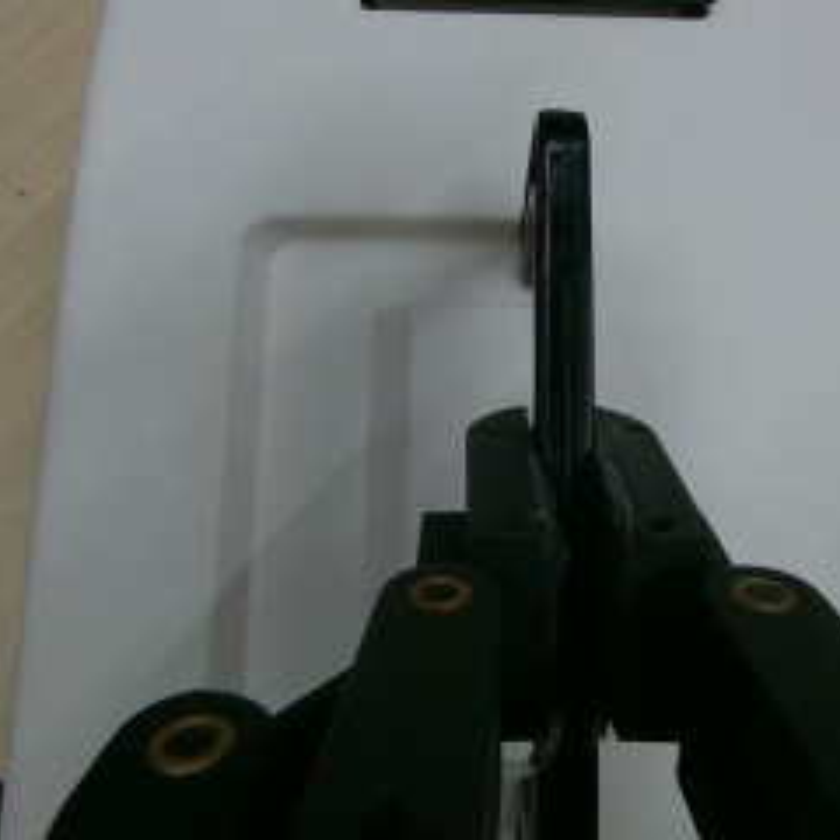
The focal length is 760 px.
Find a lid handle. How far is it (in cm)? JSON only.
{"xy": [558, 264], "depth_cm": 9.5}
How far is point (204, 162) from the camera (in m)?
0.136
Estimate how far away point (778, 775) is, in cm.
5.4
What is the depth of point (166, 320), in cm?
12.8
